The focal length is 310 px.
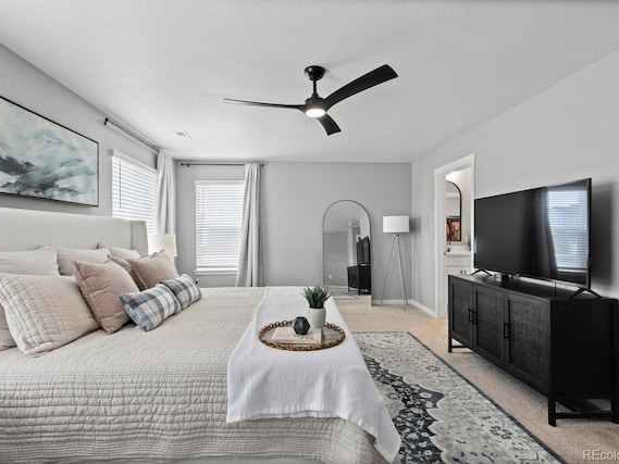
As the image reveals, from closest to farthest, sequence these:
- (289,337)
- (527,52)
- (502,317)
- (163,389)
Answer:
(163,389) → (289,337) → (527,52) → (502,317)

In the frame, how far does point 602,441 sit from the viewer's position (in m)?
1.96

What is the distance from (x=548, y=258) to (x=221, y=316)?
2.53m

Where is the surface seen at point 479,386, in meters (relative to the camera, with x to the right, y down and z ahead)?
(1.42, 1.30, 2.64)

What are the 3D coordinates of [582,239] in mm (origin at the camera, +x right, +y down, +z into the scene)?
(1903, 54, 2211)

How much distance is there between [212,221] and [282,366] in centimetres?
427

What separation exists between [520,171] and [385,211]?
2.63 m

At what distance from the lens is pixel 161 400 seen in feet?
4.55

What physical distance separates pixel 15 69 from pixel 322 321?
274 cm

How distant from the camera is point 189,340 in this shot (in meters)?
1.69

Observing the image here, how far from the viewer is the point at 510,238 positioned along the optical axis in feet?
9.40

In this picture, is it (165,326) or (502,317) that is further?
(502,317)

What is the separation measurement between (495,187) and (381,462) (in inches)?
119

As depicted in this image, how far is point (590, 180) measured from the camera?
2.14 meters

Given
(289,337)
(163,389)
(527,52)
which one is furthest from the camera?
(527,52)

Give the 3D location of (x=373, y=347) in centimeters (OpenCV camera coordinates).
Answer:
(71, 128, 347)

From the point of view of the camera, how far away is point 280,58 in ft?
7.24

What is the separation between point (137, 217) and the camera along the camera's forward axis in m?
3.98

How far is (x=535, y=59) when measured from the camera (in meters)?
2.25

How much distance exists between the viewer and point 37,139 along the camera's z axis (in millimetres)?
2276

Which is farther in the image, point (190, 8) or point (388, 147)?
point (388, 147)

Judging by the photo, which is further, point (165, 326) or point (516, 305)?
point (516, 305)

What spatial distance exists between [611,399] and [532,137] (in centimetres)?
214
